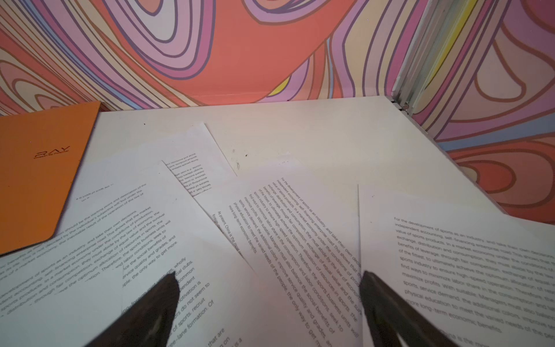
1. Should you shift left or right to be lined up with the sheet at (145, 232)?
I'm going with left.
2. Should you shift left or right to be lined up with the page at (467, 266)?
I'm going with right.
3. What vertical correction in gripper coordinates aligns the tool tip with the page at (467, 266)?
The up/down move of the end effector in its own frame that lines it up with the page at (467, 266) is 2.0 inches down.
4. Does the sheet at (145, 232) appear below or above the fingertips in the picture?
In the picture, the sheet at (145, 232) is above the fingertips.
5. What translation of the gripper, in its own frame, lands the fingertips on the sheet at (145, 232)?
Shift 4.8 inches to the left, 1.9 inches down and 3.5 inches forward.
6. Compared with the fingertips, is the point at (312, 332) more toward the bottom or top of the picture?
The point at (312, 332) is closer to the bottom edge than the fingertips.
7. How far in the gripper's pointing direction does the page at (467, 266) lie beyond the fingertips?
1.9 inches in the pointing direction.
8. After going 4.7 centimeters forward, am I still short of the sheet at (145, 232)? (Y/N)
Y
